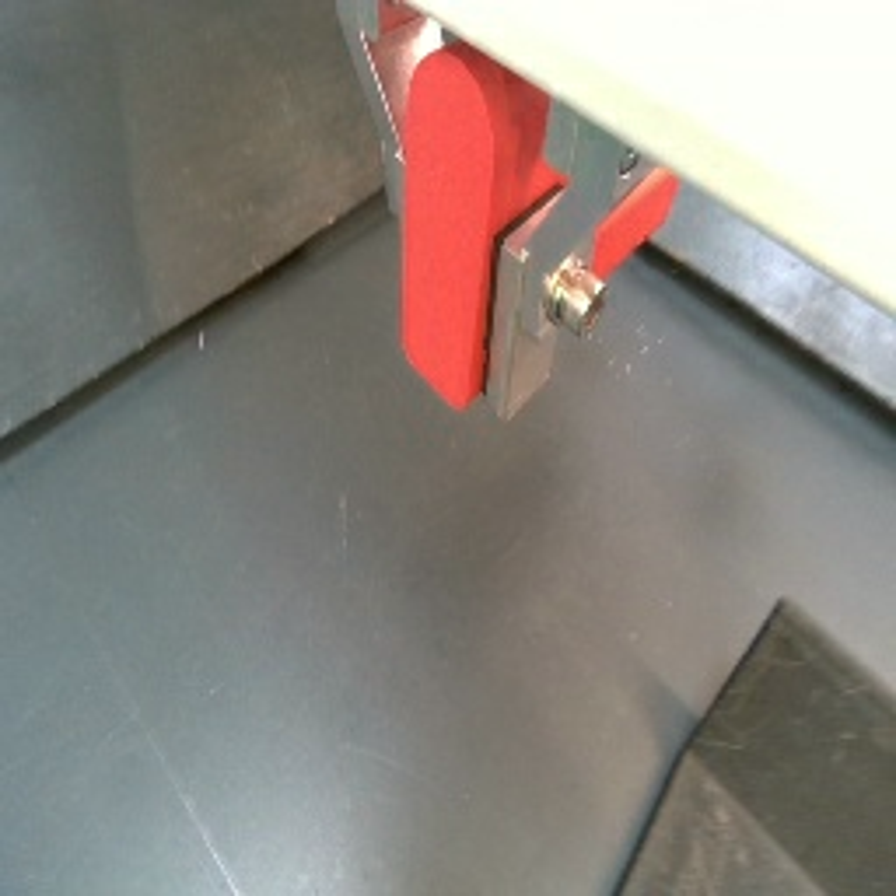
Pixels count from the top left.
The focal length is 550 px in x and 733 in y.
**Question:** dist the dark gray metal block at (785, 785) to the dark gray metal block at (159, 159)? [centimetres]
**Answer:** 25.5 centimeters.

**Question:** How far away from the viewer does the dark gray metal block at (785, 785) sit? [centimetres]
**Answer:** 14.1 centimeters.

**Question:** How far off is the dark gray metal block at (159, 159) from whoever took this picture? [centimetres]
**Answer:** 20.7 centimeters.

